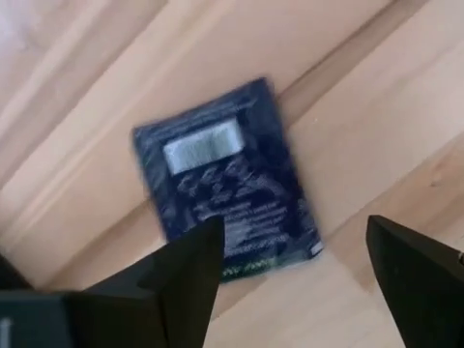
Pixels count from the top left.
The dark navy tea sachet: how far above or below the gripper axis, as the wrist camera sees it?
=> Up 11 mm
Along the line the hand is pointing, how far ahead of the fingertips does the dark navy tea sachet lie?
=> 22 mm
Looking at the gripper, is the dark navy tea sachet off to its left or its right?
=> Left
